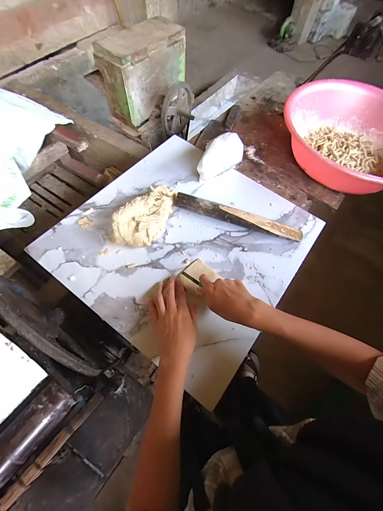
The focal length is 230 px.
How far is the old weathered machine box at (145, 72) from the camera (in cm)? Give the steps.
Endpoints: (139, 22), (139, 126)
Real size ≈ 41.0 cm
Apparent size = 126 - 22 = 104 px
Depth = focal length * real size / apparent size = 230 * 41.0 / 104 = 90.7 cm
